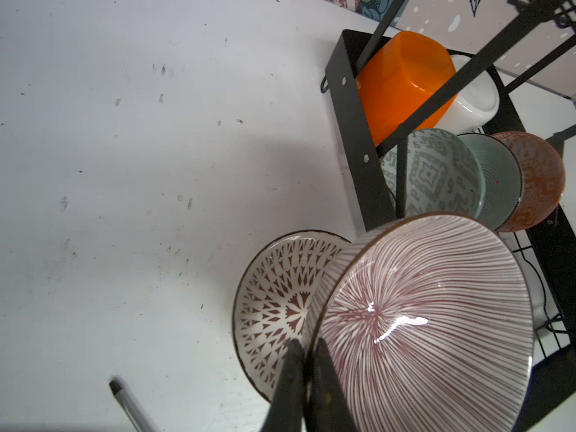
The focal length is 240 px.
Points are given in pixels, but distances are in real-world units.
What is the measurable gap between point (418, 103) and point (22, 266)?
0.380 meters

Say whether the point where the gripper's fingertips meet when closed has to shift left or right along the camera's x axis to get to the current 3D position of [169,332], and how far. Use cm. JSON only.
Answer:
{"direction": "left", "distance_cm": 10.6}

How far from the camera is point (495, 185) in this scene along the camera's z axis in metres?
0.241

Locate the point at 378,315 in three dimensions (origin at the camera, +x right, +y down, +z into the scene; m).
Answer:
(0.053, 0.054, 0.139)

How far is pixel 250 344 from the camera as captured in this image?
0.173 meters

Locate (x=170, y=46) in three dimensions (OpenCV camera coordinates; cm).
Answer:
(-13.7, -18.8, 29.6)

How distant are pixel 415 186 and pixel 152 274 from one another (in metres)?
0.295

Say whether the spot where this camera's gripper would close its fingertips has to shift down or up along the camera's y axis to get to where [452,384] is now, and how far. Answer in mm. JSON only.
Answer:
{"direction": "down", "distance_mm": 34}

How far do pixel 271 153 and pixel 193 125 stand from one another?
0.293 ft

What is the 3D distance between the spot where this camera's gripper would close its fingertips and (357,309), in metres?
0.053

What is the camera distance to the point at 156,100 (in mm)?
273

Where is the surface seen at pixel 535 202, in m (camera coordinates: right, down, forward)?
(0.286, -0.014, 0.257)

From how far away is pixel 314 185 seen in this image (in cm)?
29.2

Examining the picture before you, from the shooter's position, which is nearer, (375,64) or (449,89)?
(449,89)

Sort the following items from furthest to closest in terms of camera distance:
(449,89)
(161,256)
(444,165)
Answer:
(444,165) → (161,256) → (449,89)

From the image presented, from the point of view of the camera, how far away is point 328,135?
0.320 meters

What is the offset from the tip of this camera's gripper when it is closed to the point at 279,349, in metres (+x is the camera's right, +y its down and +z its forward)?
(-0.012, 0.049, 0.100)

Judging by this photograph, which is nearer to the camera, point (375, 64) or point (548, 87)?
point (375, 64)

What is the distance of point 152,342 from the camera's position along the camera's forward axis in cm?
21.2

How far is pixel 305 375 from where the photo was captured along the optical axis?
8.0cm

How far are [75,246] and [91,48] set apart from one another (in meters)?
0.200

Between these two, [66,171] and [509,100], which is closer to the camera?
[66,171]

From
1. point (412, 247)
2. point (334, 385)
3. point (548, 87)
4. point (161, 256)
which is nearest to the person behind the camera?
point (334, 385)

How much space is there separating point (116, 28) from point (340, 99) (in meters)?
0.264

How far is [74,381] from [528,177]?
1.548 feet

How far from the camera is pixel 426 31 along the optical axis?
46.8 cm

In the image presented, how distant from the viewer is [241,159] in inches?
10.94
